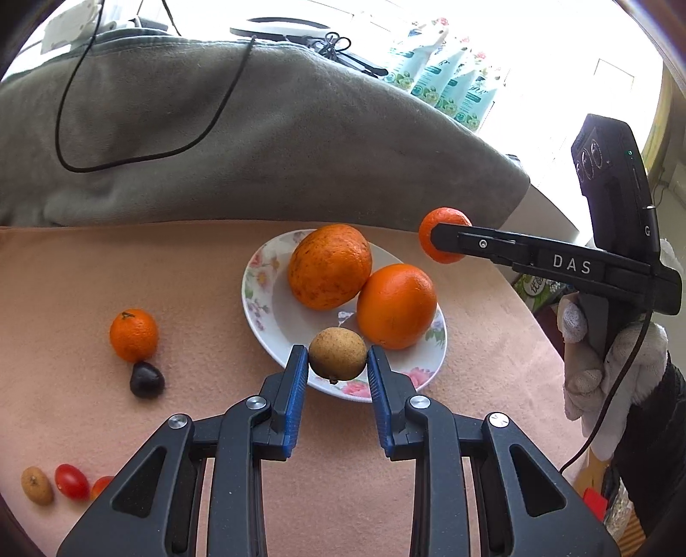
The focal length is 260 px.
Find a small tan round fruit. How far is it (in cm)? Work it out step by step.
Pixel: (337, 354)
Opposite edges: (317, 334), (358, 375)
Size in pixels = sqrt((358 - 317)^2 + (375 - 334)^2) = 58 px
Actual size: about 2.7 cm
Depth = focal length * actual size / size in pixels = 260 * 2.7 / 58 = 12.1 cm
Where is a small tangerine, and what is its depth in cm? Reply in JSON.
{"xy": [133, 335], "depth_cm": 12.4}
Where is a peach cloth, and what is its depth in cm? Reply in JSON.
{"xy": [128, 266], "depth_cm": 18.0}
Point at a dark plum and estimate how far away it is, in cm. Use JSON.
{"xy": [146, 379], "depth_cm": 12.2}
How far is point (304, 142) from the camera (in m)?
0.21
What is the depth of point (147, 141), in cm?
15.4
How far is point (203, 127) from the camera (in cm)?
16.9
